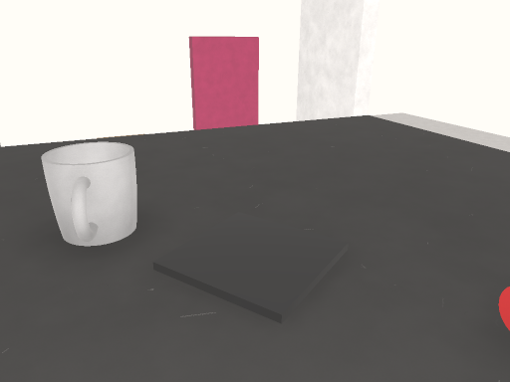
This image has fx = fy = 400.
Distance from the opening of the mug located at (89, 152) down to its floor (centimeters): 6.7 centimetres
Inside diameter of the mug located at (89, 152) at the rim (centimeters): 6.5 centimetres
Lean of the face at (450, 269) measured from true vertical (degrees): 90°
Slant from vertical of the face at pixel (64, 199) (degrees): 3°
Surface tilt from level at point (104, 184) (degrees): 89°
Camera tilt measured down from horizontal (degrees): 21°
